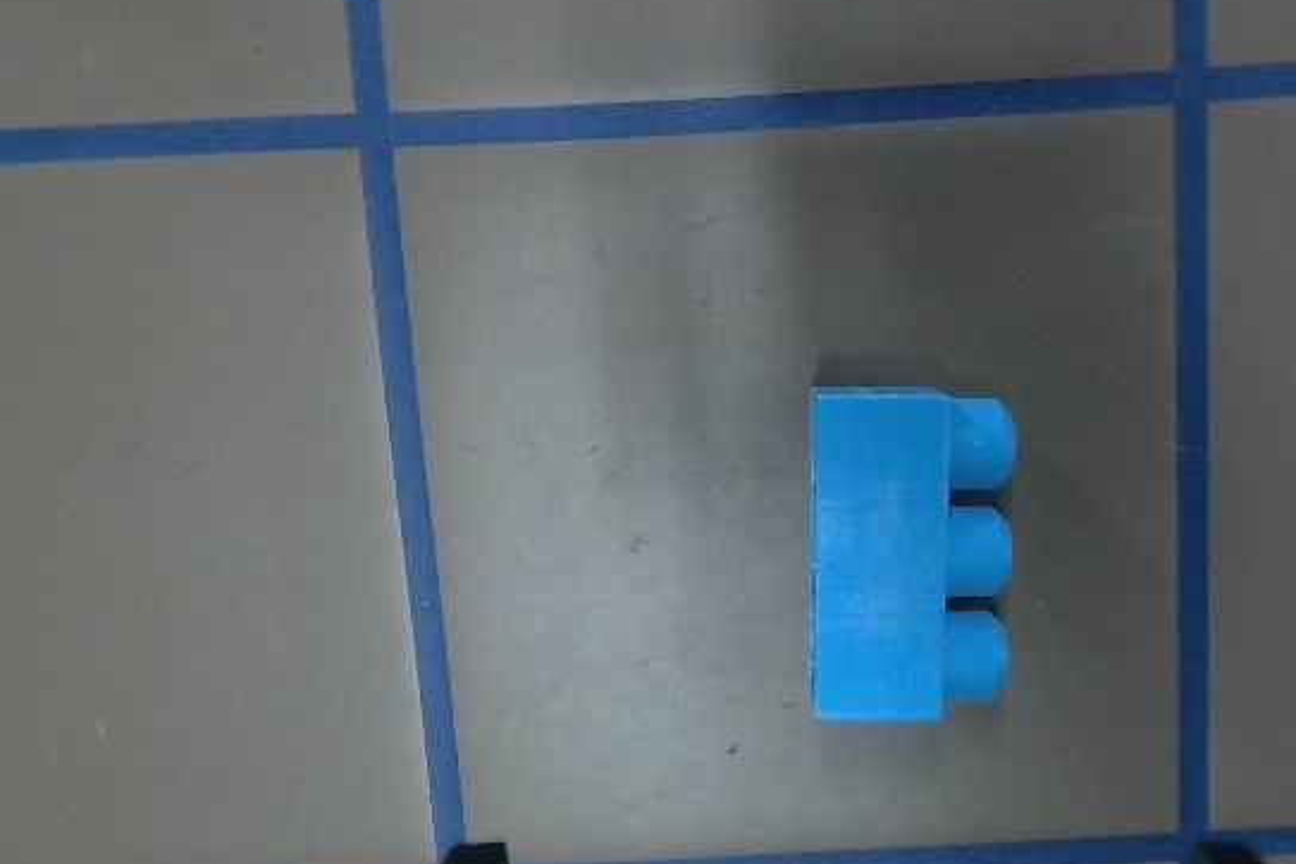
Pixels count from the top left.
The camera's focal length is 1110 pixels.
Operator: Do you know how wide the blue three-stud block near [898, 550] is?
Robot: About 5.8 centimeters across.
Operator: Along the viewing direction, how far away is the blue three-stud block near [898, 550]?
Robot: The blue three-stud block near [898, 550] sits about 31.4 centimeters away.
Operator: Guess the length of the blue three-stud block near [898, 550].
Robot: 9.5 centimeters or so.
